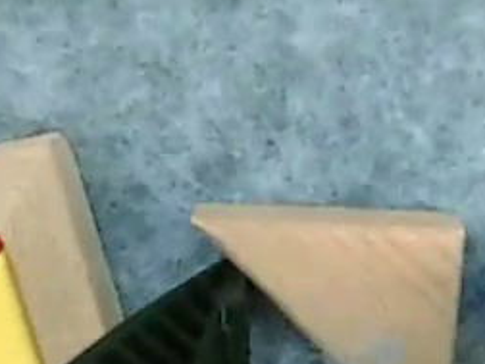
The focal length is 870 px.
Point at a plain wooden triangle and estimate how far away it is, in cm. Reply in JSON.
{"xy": [364, 287], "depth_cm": 10.9}
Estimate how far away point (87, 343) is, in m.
0.115
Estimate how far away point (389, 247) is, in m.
0.108
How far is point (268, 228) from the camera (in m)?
0.111
